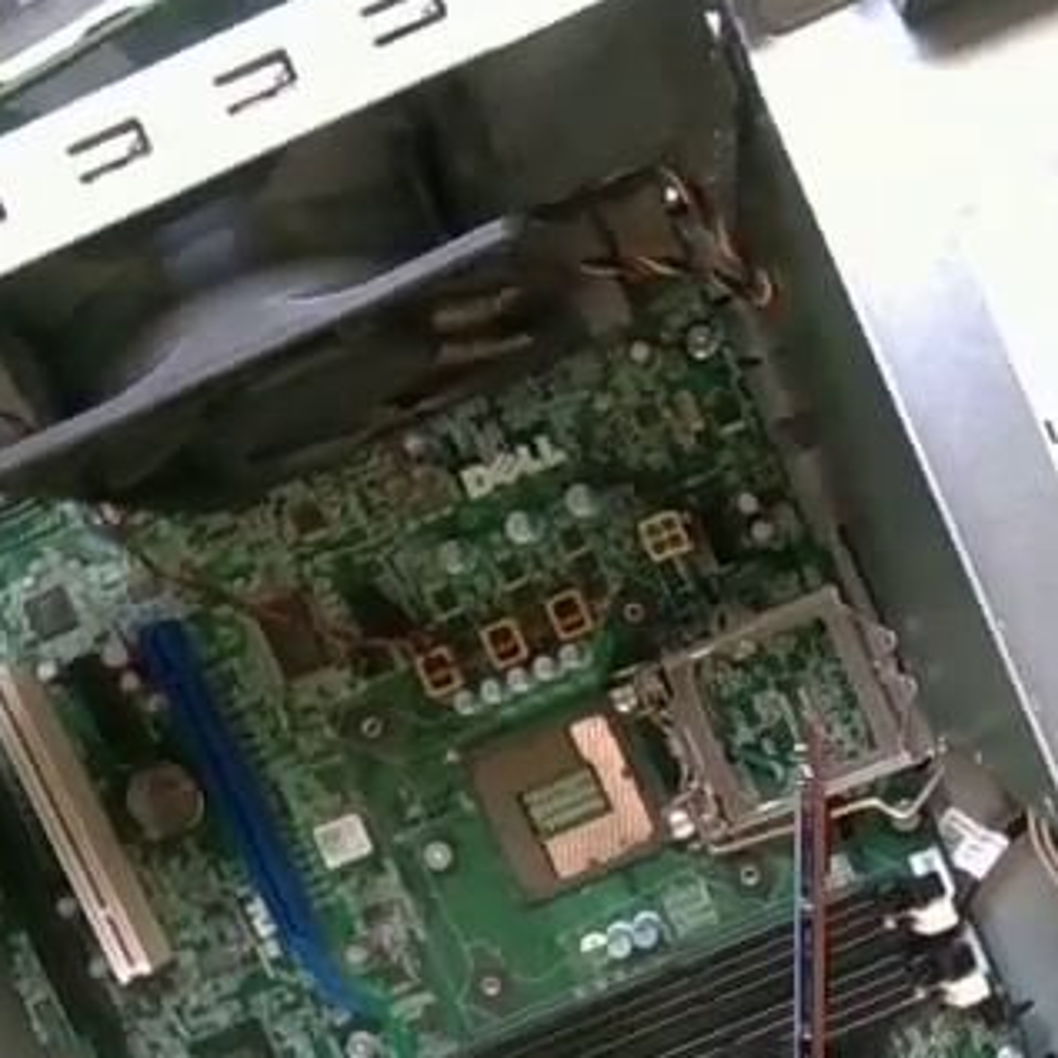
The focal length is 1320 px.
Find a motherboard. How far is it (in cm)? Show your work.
Location: (362, 802)
Opposite edges: (11, 966), (898, 670)
Size in the image = sqrt((898 - 11)^2 + (966 - 670)^2) = 935 px
True size: about 24.8 cm
Depth = focal length * true size / size in the image = 1320 * 24.8 / 935 = 35.0 cm
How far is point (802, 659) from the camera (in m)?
0.341
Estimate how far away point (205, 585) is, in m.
0.341
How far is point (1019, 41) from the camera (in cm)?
18.9
